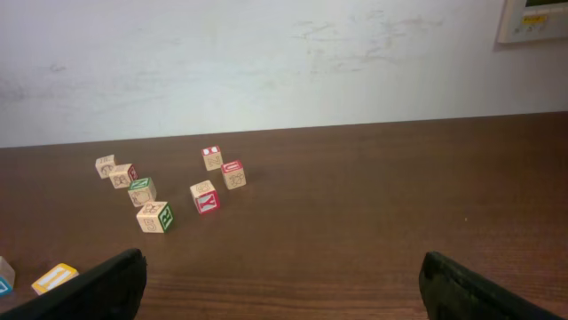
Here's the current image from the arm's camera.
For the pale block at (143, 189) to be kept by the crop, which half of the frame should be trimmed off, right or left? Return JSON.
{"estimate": "right"}
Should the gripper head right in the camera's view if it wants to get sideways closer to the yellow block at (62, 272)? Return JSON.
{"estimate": "no"}
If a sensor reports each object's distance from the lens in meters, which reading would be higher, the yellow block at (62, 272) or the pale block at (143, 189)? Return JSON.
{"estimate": "the pale block"}
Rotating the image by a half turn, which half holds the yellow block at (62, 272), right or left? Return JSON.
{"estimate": "right"}
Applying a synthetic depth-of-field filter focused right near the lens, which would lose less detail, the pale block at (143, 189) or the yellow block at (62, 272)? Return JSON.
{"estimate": "the yellow block"}
